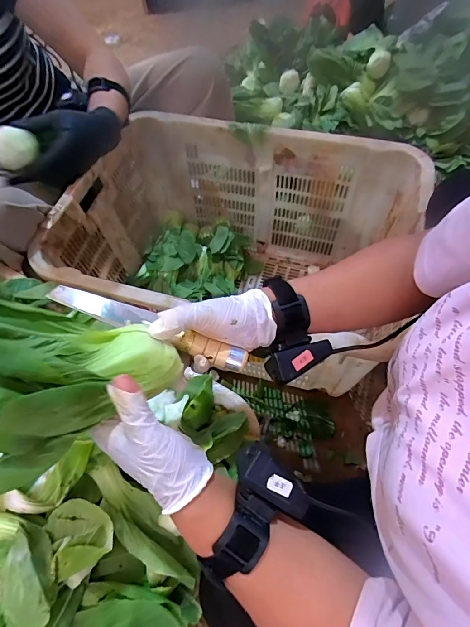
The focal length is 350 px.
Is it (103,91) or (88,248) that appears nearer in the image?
(103,91)

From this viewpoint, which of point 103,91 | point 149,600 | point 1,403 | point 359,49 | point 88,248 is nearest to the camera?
point 1,403

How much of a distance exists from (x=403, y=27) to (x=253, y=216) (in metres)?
1.233

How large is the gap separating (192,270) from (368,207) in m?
0.473

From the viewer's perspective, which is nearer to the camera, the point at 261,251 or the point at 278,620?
the point at 278,620

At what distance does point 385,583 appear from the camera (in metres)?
0.295

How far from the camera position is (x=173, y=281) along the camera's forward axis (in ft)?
3.005

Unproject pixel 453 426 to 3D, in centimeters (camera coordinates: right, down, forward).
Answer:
(15.5, 8.0, 24.9)

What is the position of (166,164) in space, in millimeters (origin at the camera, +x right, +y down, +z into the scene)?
(-174, -378, 893)

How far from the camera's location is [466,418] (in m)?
0.244

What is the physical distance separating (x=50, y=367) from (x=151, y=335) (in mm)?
87

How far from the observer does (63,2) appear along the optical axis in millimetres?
552

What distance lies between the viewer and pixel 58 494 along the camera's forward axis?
0.362 meters

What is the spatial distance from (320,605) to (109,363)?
9.60 inches

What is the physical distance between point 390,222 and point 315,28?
0.722 meters

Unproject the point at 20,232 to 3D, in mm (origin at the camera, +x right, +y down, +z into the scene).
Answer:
(-357, -135, 586)

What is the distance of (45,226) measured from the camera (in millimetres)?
652

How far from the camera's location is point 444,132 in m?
0.961

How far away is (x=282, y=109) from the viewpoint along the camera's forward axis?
3.316 feet

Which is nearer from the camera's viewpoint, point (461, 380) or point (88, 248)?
point (461, 380)

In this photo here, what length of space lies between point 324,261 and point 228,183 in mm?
342

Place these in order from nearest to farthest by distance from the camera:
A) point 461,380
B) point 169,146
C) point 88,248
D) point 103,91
point 461,380
point 103,91
point 88,248
point 169,146

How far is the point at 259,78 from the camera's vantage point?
1084mm
